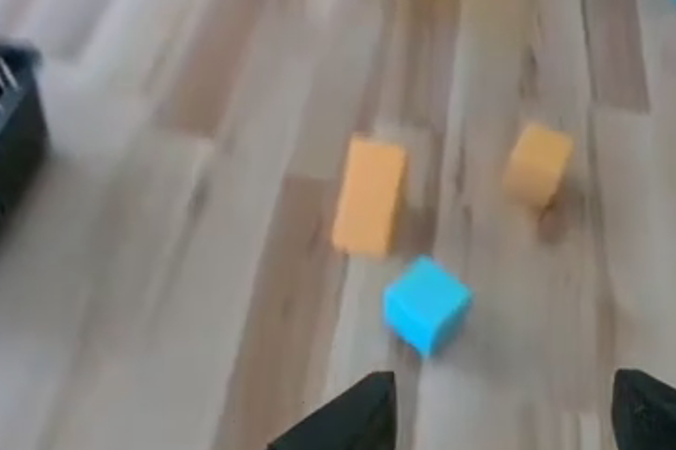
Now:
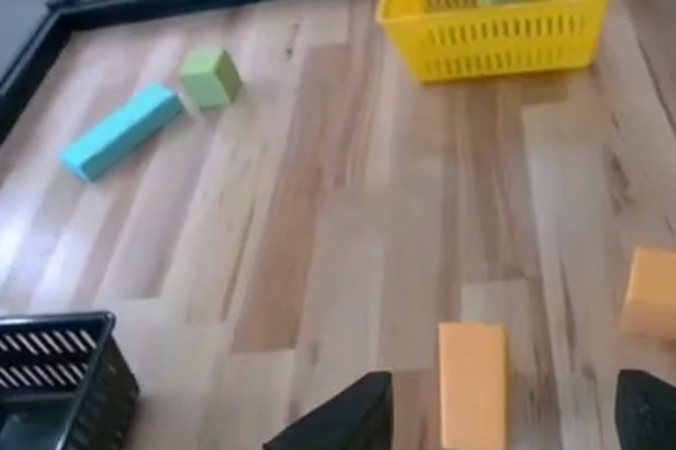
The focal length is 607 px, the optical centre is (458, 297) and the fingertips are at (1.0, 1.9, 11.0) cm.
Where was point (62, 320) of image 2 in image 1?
out of view
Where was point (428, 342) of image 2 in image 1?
[337, 159]
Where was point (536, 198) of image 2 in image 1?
[457, 68]
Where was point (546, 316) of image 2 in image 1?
[441, 163]
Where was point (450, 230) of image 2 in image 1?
[376, 73]
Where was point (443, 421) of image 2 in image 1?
[337, 221]
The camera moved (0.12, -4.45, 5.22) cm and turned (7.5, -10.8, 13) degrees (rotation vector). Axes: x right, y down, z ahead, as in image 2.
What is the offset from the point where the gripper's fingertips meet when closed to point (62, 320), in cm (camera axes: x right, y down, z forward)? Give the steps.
Same point in image 1: out of view, so can't triangulate
Estimated depth ≈ 28.2 cm
Right of the camera ≈ -18.6 cm
Down from the camera ≈ 1.1 cm
From the fingertips = (right, down, depth) − fingertips = (-18.6, 1.1, 28.2) − (1.0, 1.9, 11.0) = (-19.6, -0.8, 17.2) cm
If I closed now, would that point be between the fingertips? no
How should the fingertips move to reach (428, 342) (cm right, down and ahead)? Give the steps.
Same point in image 1: (337, 159)
Lens distortion: small
Corrected for the turn = (337, 159) rotated by (-7.5, 10.8, -13) degrees = (435, 259)
Disparity in y = 259 − 342 = -83 px
Pixels from centre = 259 − 297 = -38 px
Depth = (focal length × move down − pixels from centre × move ahead) / disparity = (607 × (-4.45) − (-38) × 5.22) / (-83) = (-2701.15 − (-198.36)) / (-83) = -2502.79 / (-83) = 30.2 cm
Right of the camera = (x − centre x) × depth / focal length = (428 − 458) × 30.2 / 607 = -1.5 cm
Down from the camera = (y − centre y) × depth / focal length = (342 − 297) × 30.2 / 607 = 2.2 cm
From the fingertips = (right, down, depth) − fingertips = (-1.5, 2.2, 30.2) − (1.0, 1.9, 11.0) = (-2.5, 0.3, 19.2) cm
If I closed now, would that point be between the fingertips? no
